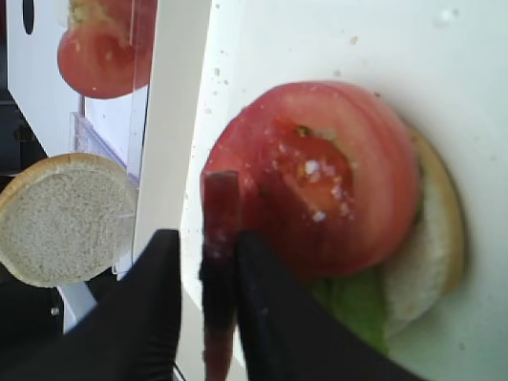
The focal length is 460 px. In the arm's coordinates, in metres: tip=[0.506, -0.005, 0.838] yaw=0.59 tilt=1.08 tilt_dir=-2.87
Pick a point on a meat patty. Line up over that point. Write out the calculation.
Meat patty: at (221, 208)
Where the gripper would land: (309, 245)
Offset right in the image ≈ 0.008 m (measured in the arm's xy plane; from this camera angle, the point appears left of the landing spot)
Offset up in the image ≈ 0.017 m
Image right, in the arm's axes = (cos(yaw), sin(yaw)) = (cos(0.59), sin(0.59)) = (0.831, 0.556)
Image up, in the arm's axes = (-sin(yaw), cos(yaw)) = (-0.556, 0.831)
Move = offset right × image right + offset up × image up = 0.008 × (0.831, 0.556) + 0.017 × (-0.556, 0.831) = (-0.003, 0.019) m
Target = tip + move = (0.506, -0.005) + (-0.003, 0.019) = (0.503, 0.014) m
Distance to move = √((-0.003)² + 0.019²) = 0.019 m
Already lined up (within 0.02 m)? 0.019 < 0.02, so yes
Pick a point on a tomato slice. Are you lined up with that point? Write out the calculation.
Tomato slice: at (351, 176)
Where the gripper would land: (309, 245)
Offset right in the image ≈ 0.013 m
Offset up in the image ≈ 0.023 m
Image right, in the arm's axes = (cos(yaw), sin(yaw)) = (cos(0.59), sin(0.59)) = (0.831, 0.556)
Image up, in the arm's axes = (-sin(yaw), cos(yaw)) = (-0.556, 0.831)
Move = offset right × image right + offset up × image up = 0.013 × (0.831, 0.556) + 0.023 × (-0.556, 0.831) = (-0.002, 0.026) m
Target = tip + move = (0.506, -0.005) + (-0.002, 0.026) = (0.504, 0.021) m
Distance to move = √((-0.002)² + 0.026²) = 0.026 m
Lined up (within 0.02 m)? 0.026 ≥ 0.02, so no
